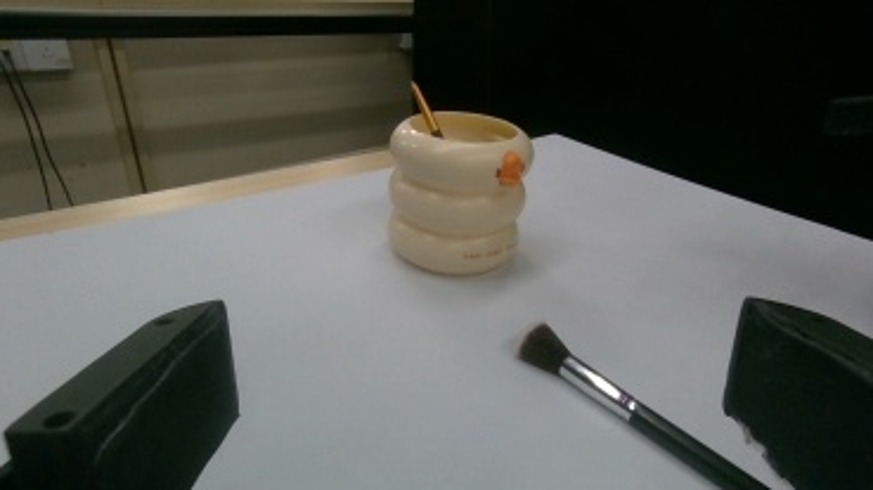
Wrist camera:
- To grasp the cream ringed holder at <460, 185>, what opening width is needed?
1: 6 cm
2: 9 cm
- 2
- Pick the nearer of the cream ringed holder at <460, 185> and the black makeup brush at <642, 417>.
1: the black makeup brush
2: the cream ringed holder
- 1
